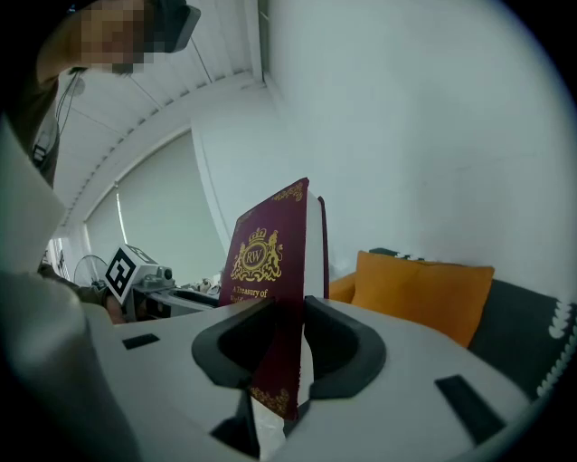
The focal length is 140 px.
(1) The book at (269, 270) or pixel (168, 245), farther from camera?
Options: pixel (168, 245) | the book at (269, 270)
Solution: pixel (168, 245)
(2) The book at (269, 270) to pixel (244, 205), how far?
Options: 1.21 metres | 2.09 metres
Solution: 1.21 metres
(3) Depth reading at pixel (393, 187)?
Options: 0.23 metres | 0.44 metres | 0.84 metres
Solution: 0.44 metres
